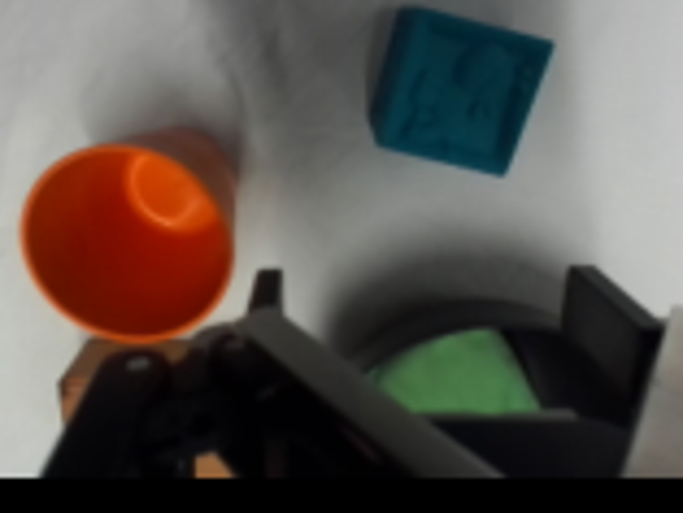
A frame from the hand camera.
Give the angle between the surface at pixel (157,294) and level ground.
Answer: about 82 deg
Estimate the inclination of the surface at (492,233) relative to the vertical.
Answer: about 90 deg
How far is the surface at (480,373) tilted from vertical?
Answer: about 50 deg
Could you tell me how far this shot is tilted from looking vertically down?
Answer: about 24 deg
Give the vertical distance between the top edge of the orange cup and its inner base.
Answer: about 7.7 cm
